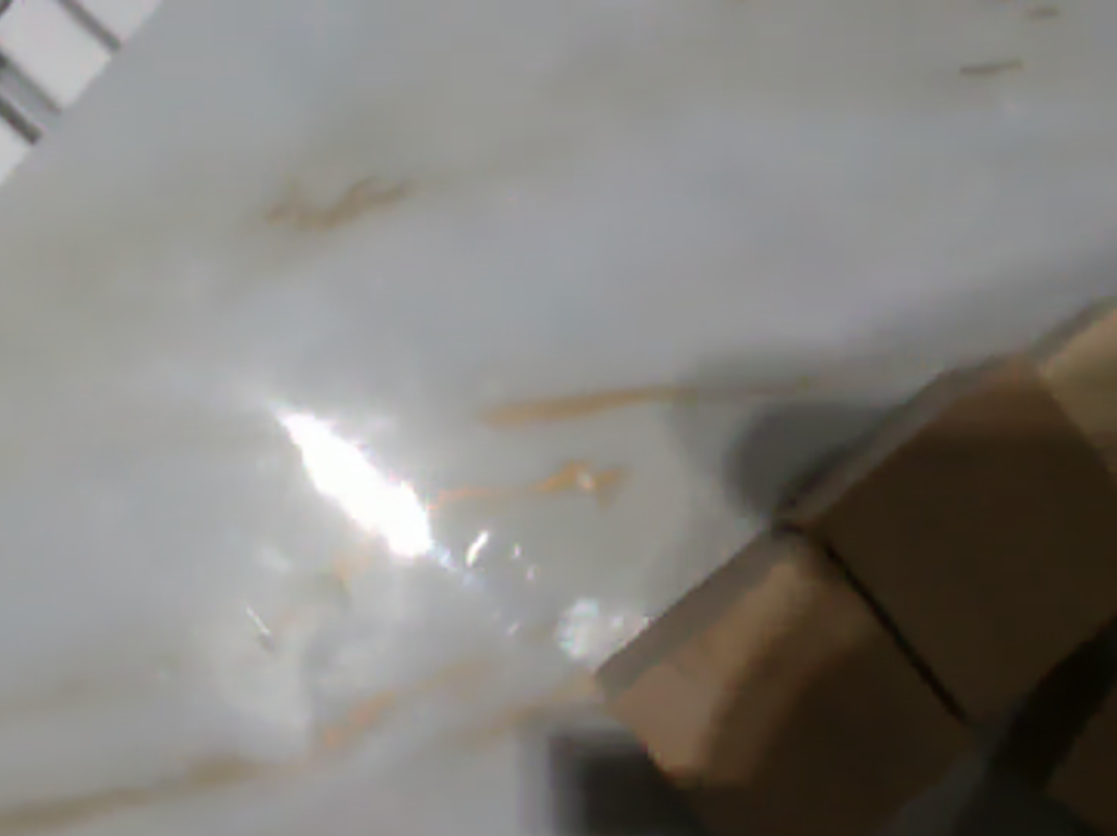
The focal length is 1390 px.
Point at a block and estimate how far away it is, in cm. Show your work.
Pixel: (976, 522)
Edge pixels: (886, 615), (1089, 444)
Size in pixels = √((1089 − 886)² + (615 − 444)²) = 265 px
Real size ≈ 4.8 cm
Distance from the camera = focal length × real size / size in pixels = 1390 × 4.8 / 265 = 25.2 cm
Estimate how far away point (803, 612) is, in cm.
25.7
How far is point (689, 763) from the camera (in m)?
0.260
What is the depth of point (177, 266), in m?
0.299
